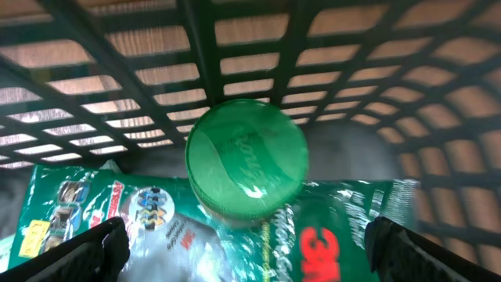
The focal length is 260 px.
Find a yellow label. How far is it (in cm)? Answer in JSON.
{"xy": [39, 226], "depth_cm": 16.9}
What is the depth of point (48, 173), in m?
0.178
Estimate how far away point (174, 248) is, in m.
0.181
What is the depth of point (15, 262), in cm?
16.6
